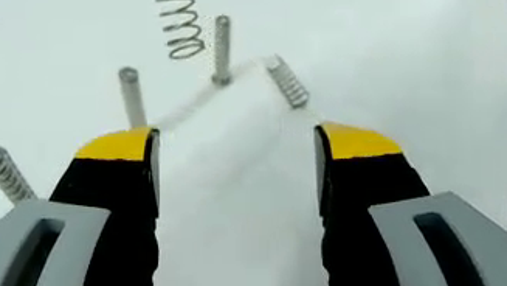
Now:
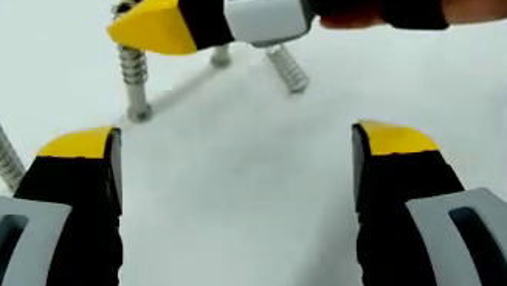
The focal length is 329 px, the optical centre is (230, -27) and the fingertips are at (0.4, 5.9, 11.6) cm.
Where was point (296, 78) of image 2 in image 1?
[296, 93]
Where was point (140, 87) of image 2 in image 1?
[139, 110]
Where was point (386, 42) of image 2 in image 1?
[389, 47]
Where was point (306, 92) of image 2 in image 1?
[307, 106]
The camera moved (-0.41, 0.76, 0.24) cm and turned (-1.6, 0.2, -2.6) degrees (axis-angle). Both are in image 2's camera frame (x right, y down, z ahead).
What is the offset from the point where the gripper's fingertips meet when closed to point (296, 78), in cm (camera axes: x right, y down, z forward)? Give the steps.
Match in image 1: (296, 93)
Lens distortion: small
Corrected for the turn = (296, 93) rotated by (1.6, -0.2, 2.6) degrees = (289, 85)
Parallax in x = 289 − 296 = -7 px, too small to triangulate
Depth ≈ 23.4 cm
Right of the camera ≈ 4.9 cm
Down from the camera ≈ 7.8 cm
Offset = (right, down, depth) − fingertips = (4.9, 7.8, 23.4) − (0.4, 5.9, 11.6) = (4.5, 1.9, 11.8) cm
If I closed now, would that point be between the fingertips? no
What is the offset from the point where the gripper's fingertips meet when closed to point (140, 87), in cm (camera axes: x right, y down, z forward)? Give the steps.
Match in image 1: (139, 110)
Lens distortion: too large to triangulate
Depth ≈ 18.3 cm
Right of the camera ≈ -5.4 cm
Down from the camera ≈ 6.8 cm
Offset = (right, down, depth) − fingertips = (-5.4, 6.8, 18.3) − (0.4, 5.9, 11.6) = (-5.8, 0.9, 6.7) cm
If I closed now, would that point be between the fingertips? no
